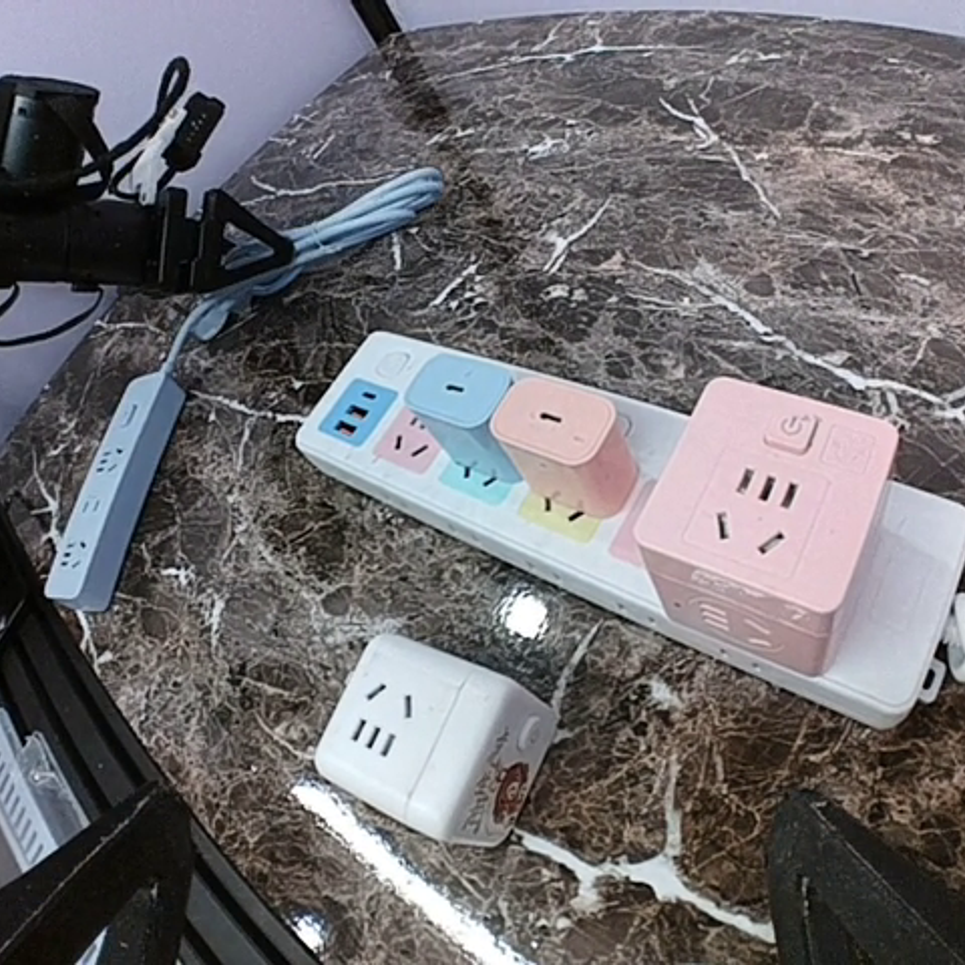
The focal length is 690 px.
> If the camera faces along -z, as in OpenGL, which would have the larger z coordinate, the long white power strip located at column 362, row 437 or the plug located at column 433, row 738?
the plug
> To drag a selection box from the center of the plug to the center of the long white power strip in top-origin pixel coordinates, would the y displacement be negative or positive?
negative
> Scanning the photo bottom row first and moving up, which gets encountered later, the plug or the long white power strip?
the long white power strip
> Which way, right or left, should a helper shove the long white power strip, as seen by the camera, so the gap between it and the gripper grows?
left
